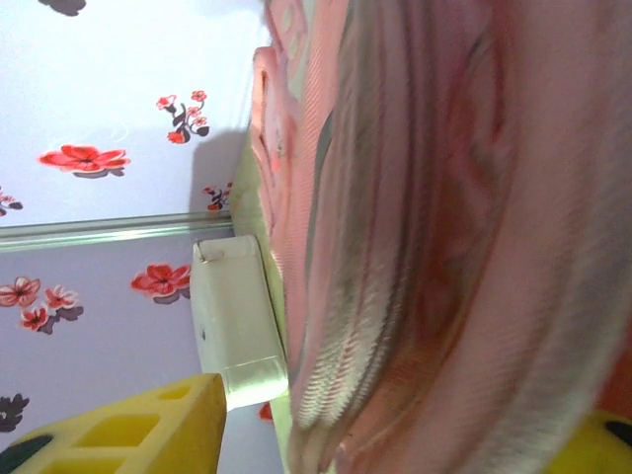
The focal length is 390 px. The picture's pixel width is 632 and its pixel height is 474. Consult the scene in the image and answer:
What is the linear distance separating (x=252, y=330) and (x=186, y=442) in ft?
1.615

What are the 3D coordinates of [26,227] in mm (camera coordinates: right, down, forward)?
(-534, -18, 694)

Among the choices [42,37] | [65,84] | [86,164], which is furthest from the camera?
[86,164]

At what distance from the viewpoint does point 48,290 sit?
0.690 metres

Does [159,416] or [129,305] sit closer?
[159,416]

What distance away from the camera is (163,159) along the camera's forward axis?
2.063 feet

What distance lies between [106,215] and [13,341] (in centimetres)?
25.8

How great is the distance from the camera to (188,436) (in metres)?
0.071

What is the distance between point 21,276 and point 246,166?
0.461 metres

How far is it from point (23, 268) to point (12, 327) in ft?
0.352

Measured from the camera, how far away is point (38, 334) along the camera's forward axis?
25.87 inches

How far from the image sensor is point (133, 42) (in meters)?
0.429

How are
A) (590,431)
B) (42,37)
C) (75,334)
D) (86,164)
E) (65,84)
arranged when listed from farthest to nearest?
(75,334) > (86,164) > (65,84) > (42,37) > (590,431)

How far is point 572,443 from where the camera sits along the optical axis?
58 millimetres

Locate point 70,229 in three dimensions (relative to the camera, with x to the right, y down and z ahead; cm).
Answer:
(-47.1, -1.5, 72.4)

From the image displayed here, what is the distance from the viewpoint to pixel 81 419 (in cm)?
7.0

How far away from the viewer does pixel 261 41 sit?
47.0 cm

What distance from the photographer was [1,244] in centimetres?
67.7

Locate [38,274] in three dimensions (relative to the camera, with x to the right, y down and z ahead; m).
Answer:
(-0.513, 0.067, 0.695)

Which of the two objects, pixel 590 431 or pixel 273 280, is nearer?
pixel 590 431

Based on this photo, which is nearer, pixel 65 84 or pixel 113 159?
pixel 65 84

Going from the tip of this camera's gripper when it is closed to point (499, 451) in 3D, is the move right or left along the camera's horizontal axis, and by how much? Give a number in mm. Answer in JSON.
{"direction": "right", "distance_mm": 26}

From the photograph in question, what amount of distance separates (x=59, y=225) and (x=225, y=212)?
312 millimetres

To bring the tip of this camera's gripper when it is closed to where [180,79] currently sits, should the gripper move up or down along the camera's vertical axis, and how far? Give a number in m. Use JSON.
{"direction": "up", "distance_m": 0.240}

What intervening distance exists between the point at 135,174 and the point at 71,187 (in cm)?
10.4

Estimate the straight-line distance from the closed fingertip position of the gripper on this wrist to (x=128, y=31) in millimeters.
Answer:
466

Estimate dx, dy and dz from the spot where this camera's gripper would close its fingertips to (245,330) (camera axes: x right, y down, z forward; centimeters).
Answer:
(-10.6, 9.5, 45.2)
